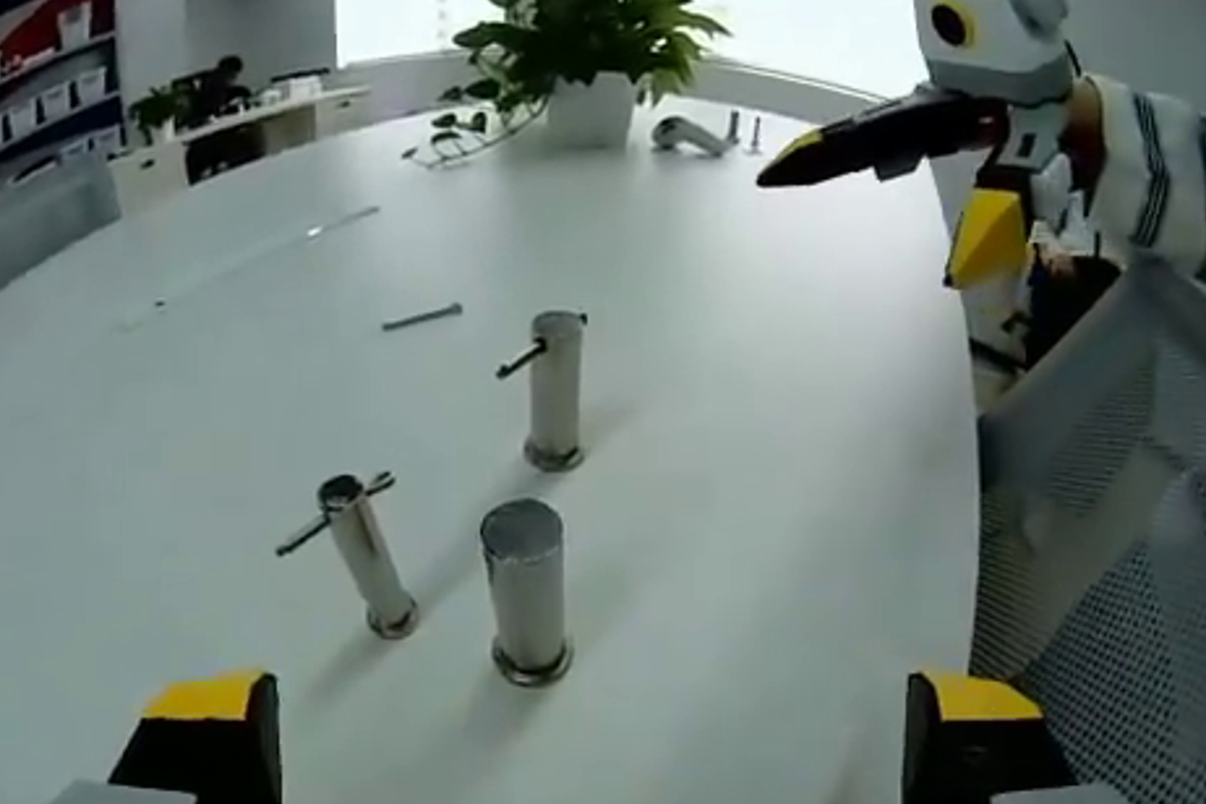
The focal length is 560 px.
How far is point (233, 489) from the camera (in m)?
0.217
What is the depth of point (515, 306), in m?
0.348
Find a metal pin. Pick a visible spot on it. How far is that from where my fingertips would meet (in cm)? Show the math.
Where the fingertips would meet: at (598, 703), depth ≈ 11.6 cm
Metal pin: at (525, 528), depth ≈ 12.8 cm
Ahead = object depth − fingertip depth = 12.8 − 11.6 = 1.2 cm
Right of the fingertips ≈ -1.7 cm
Down from the fingertips ≈ -3.9 cm
Distance = √(ahead² + right² + down²) = √(1.2² + (-1.7)² + (-3.9)²) = 4.4 cm
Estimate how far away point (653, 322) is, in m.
0.339
